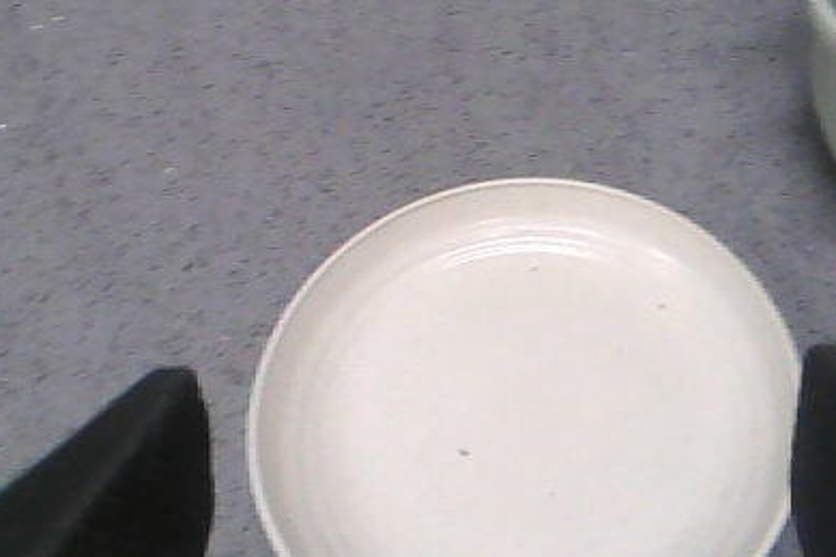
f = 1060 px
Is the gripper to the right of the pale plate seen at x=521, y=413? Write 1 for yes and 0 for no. 0
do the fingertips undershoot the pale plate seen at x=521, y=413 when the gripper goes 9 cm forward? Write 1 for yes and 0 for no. 1
